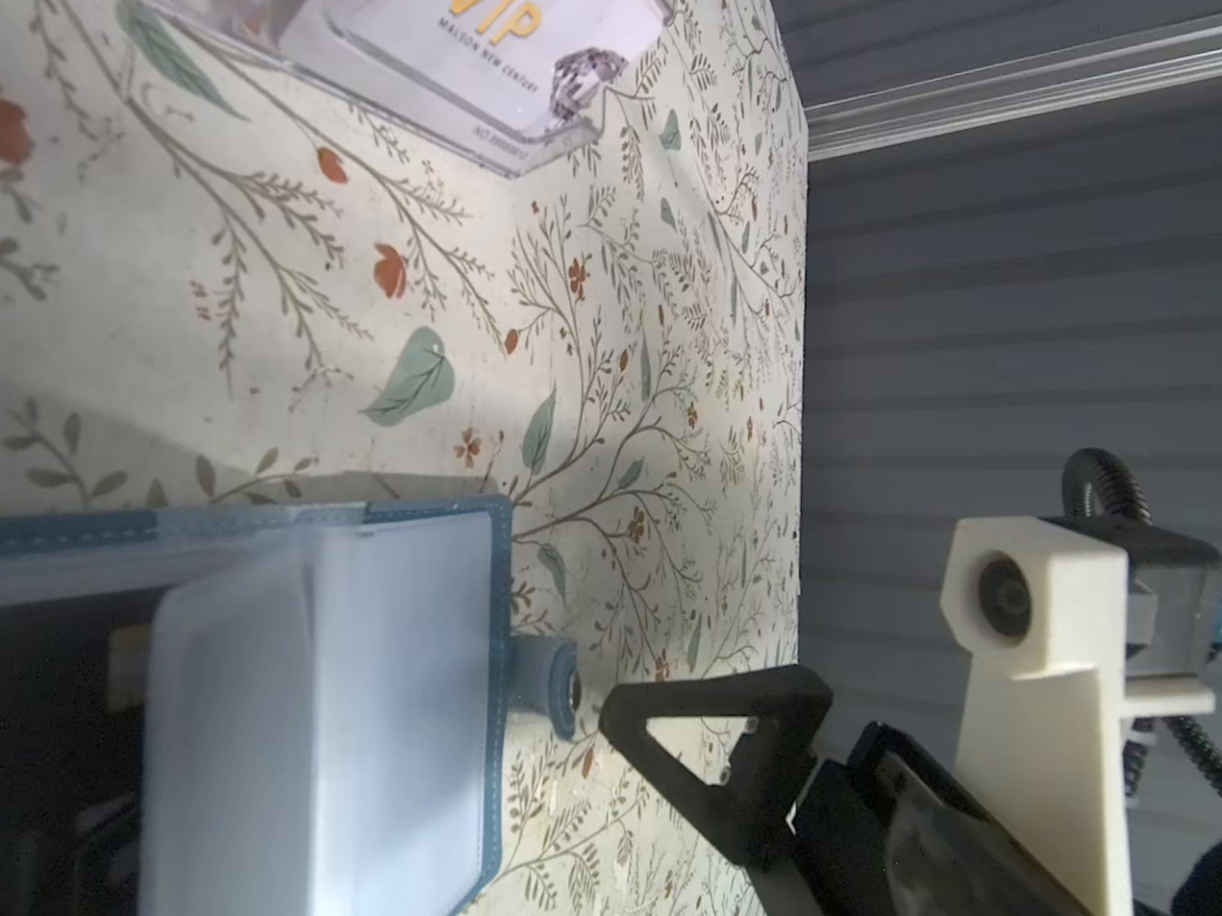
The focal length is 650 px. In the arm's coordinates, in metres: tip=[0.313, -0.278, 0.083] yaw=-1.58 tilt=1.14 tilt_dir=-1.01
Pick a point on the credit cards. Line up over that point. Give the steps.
Credit cards: pixel (11, 746)
Where the gripper would land: (297, 768)
Offset right in the picture ≈ -0.044 m
Offset up in the picture ≈ 0.017 m
Picture right, in the arm's axes = (cos(yaw), sin(yaw)) = (cos(-1.58), sin(-1.58)) = (-0.009, -1.000)
Picture up, in the arm's axes = (-sin(yaw), cos(yaw)) = (1.000, -0.009)
Move = offset right × picture right + offset up × picture up = -0.044 × (-0.009, -1.000) + 0.017 × (1.000, -0.009) = (0.017, 0.044) m
New position = tip + move = (0.313, -0.278) + (0.017, 0.044) = (0.330, -0.234) m
Length of the move = √(0.017² + 0.044²) = 0.047 m
Lined up before the move (within 0.02 m)? 0.047 ≥ 0.02, so no
